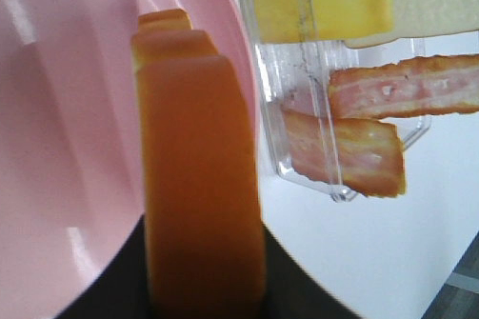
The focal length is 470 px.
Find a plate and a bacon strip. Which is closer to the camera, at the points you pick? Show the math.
Plate: pixel (18, 169), depth ≈ 19.1 cm
Bacon strip: pixel (439, 85), depth ≈ 34.5 cm
Depths: 19.1 < 34.5
Closer to the camera: plate
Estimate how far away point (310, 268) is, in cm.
35.7
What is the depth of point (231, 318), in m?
0.072
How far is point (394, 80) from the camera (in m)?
0.361
